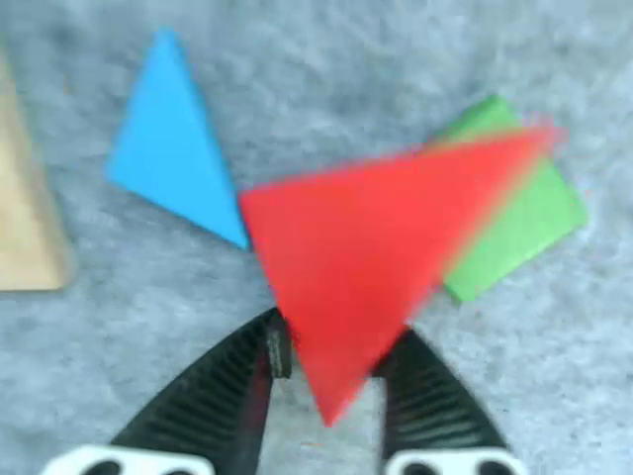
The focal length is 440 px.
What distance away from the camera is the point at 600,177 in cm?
10.5

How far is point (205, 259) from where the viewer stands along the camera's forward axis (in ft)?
0.392

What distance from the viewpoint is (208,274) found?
0.121 m

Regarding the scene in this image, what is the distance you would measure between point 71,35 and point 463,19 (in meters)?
0.083

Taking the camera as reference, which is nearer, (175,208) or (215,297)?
(175,208)

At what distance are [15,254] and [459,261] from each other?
109mm

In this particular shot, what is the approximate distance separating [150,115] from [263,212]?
0.031 m

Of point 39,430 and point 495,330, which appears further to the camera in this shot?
point 39,430

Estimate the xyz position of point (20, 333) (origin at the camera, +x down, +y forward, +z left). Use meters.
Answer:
(0.029, 0.132, 0.092)

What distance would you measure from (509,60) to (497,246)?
0.040m

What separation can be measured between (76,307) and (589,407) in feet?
0.511

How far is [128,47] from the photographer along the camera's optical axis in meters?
0.096

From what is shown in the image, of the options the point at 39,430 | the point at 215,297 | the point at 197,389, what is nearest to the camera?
the point at 197,389

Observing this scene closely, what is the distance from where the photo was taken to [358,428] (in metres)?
0.144

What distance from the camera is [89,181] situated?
11.1 cm

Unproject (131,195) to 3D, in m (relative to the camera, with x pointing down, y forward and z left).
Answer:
(-0.011, 0.112, 0.050)

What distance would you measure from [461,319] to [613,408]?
0.060 m

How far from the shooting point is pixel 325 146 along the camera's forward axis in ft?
0.342

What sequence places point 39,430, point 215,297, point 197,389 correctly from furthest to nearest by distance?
1. point 39,430
2. point 215,297
3. point 197,389

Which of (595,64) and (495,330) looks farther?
(495,330)

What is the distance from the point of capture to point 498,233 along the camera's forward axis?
0.099 meters

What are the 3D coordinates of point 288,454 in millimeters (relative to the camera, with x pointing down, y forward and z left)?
(73, 150, 14)

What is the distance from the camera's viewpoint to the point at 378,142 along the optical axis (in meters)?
0.103
